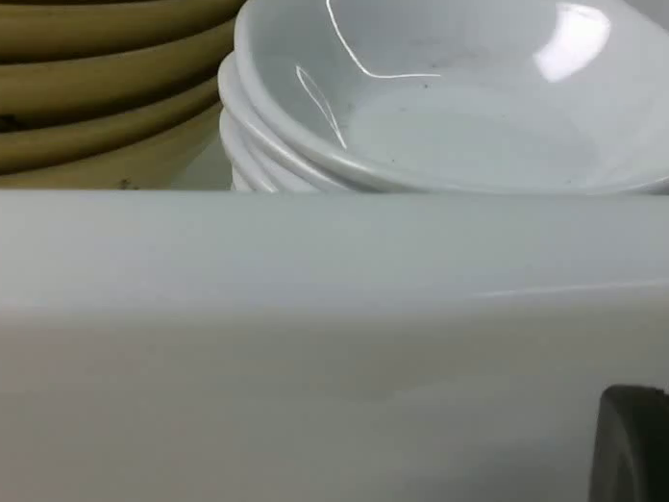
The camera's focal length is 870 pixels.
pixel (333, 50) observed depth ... 24.2 cm
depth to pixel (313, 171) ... 18.4 cm
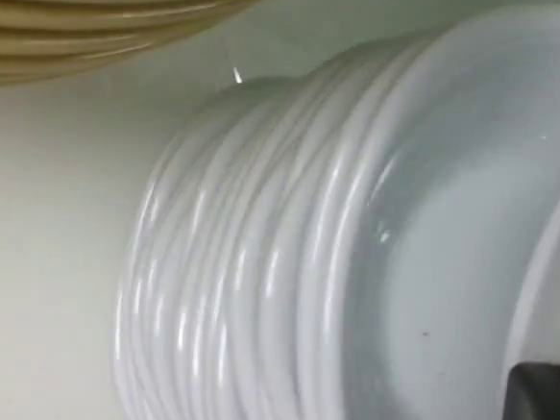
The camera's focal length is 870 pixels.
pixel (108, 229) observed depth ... 27.0 cm
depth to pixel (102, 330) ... 26.9 cm
